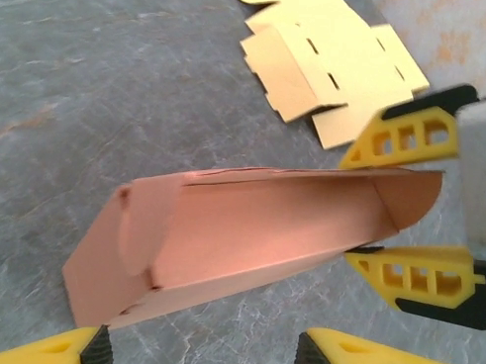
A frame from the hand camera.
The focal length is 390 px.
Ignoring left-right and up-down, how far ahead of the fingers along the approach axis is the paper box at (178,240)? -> Roughly 5.0cm.
